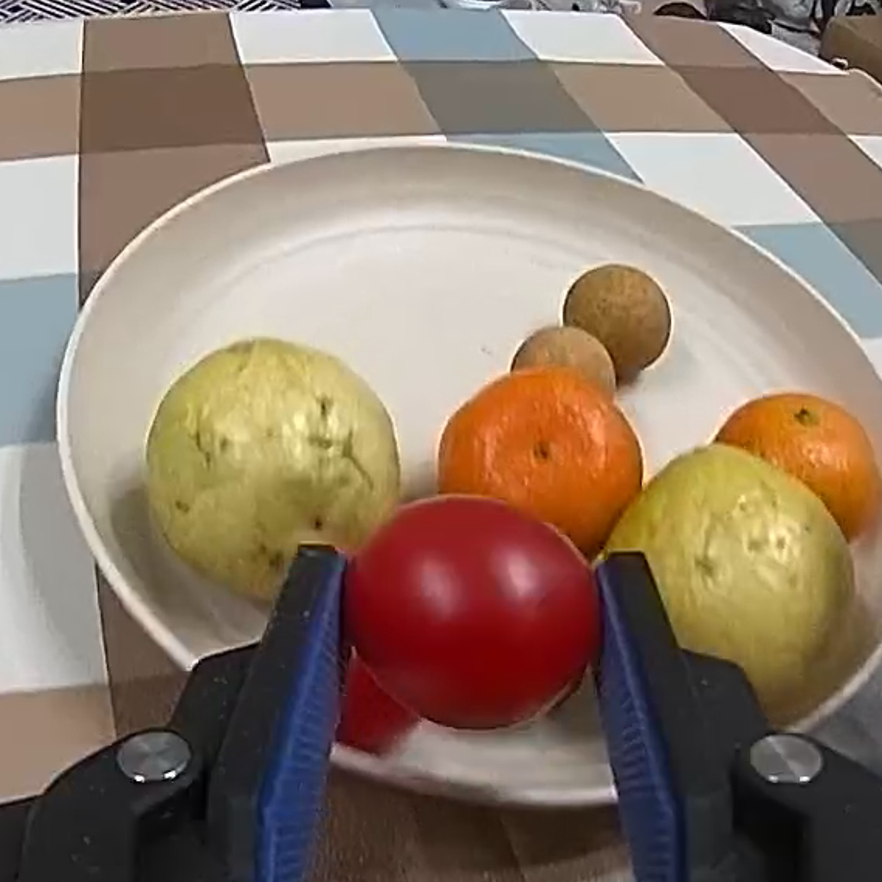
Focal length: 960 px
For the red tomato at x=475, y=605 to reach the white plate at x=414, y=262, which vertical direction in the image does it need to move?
up
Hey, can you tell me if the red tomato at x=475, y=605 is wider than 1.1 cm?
yes
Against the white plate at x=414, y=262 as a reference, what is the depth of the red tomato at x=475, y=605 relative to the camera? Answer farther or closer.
closer
